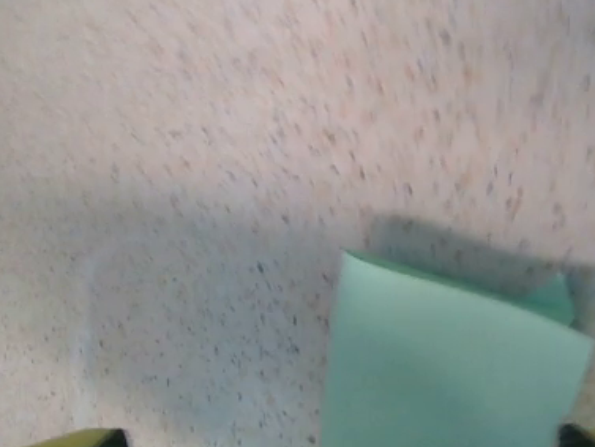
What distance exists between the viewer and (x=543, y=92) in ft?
0.582

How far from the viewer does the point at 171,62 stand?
0.318 meters

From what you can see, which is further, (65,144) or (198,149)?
(65,144)

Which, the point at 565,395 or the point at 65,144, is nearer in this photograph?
the point at 565,395

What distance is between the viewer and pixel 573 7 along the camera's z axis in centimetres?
17.1

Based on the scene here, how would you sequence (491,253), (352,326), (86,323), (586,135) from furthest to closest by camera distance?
(86,323) > (352,326) > (491,253) > (586,135)

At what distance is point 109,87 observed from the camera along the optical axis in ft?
1.197

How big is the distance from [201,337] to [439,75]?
0.172m

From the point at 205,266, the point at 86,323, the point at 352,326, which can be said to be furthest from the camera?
the point at 86,323

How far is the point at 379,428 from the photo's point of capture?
21.7cm

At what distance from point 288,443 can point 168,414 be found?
0.092 m

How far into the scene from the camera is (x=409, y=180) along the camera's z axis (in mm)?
213

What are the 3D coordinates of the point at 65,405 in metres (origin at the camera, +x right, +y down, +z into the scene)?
(-0.153, 0.120, 0.415)

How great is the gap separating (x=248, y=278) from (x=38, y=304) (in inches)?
9.13

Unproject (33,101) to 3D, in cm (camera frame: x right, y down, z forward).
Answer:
(-18.4, -8.5, 44.4)

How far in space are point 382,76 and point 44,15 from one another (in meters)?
0.302

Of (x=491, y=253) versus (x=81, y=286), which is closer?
(x=491, y=253)

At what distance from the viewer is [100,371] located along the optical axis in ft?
1.239

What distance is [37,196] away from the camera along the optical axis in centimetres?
44.2

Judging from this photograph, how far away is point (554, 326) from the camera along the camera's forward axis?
0.170m

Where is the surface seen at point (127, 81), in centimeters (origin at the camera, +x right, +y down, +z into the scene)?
(-9.5, -7.9, 35.1)

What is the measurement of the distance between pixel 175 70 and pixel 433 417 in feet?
0.691

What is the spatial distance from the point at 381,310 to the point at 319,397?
56mm
